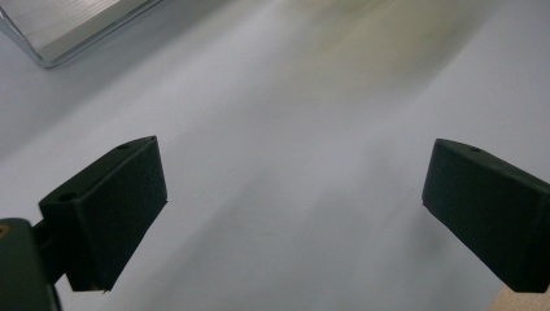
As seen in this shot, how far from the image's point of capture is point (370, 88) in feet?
0.496

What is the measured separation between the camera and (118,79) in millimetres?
169

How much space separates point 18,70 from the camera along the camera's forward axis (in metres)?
0.180

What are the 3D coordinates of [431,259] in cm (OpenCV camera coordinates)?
(6.3, 4.2, 11.1)

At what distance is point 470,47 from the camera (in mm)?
158

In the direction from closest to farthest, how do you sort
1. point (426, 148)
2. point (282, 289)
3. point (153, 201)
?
point (153, 201)
point (282, 289)
point (426, 148)

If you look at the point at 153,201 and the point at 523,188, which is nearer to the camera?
the point at 523,188

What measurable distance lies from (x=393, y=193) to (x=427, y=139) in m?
0.034

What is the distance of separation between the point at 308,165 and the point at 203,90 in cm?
7.5

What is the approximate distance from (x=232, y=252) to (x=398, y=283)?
0.219 feet

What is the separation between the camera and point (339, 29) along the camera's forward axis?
173 millimetres

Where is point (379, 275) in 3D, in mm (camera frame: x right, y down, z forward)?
(41, 47, 109)

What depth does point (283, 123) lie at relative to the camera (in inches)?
5.73

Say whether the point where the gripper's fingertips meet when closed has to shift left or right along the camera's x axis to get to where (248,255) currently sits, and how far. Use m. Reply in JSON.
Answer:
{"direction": "left", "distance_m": 0.021}

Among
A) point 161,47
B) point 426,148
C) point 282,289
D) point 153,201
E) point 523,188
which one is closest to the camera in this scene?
point 523,188

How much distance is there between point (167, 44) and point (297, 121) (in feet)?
0.336

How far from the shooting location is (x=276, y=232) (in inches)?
4.72

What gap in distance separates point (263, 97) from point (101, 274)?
0.113 meters

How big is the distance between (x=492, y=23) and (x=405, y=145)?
4.03 inches

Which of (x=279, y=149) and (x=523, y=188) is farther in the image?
(x=279, y=149)

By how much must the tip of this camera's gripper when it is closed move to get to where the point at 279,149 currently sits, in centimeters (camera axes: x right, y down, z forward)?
(-0.8, -0.9, 2.6)

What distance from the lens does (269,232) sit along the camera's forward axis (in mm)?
120

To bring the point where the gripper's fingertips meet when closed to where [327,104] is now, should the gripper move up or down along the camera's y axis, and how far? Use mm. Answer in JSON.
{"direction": "up", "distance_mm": 34}

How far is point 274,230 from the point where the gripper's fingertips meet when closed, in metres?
0.029

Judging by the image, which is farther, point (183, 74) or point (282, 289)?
point (183, 74)

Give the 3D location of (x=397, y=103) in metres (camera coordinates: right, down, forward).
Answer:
(0.064, -0.027, 0.146)

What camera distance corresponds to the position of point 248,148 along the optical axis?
14.0 centimetres
